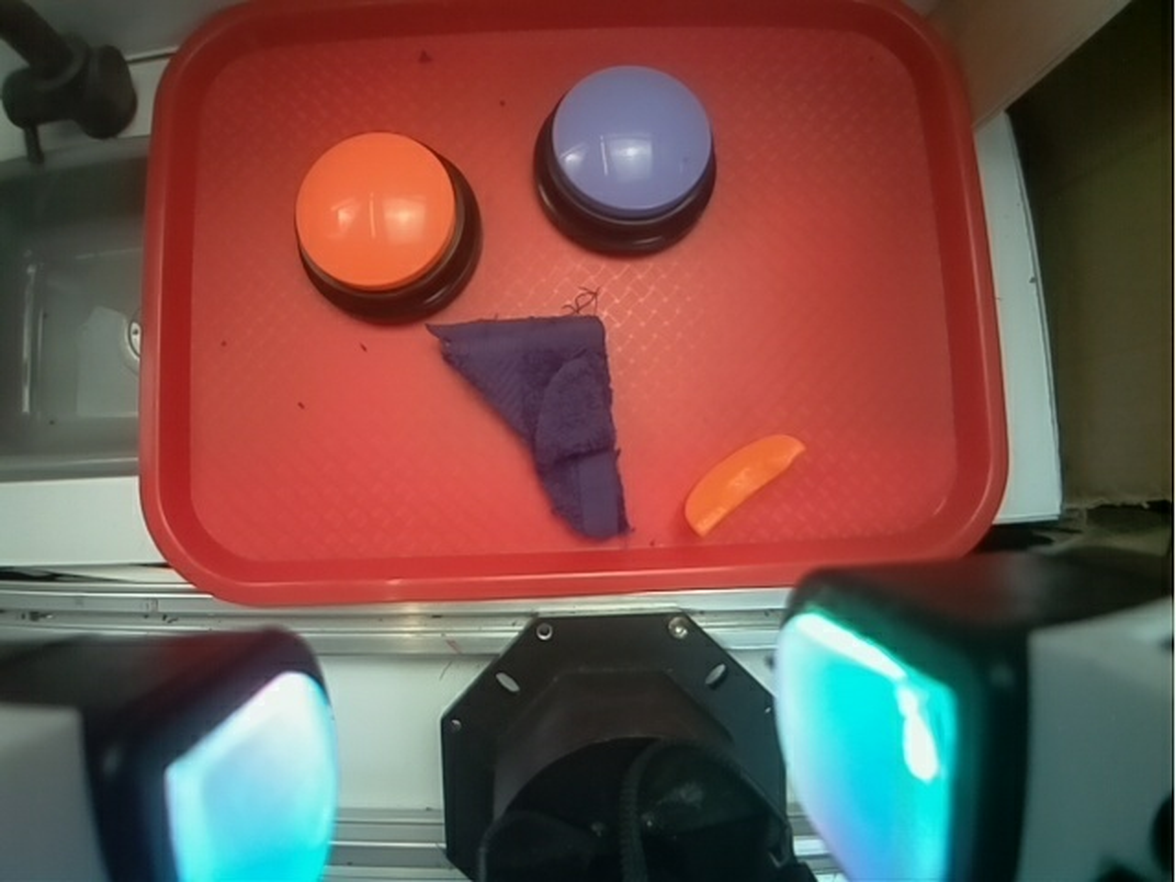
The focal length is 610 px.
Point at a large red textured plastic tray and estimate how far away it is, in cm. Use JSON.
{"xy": [324, 467], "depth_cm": 27.8}
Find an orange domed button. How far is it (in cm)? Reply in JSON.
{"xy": [377, 203], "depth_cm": 24.9}
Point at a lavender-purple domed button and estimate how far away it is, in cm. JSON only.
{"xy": [627, 147], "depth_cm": 25.5}
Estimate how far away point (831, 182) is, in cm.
29.2
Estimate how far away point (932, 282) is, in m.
0.291
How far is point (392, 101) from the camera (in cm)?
28.8
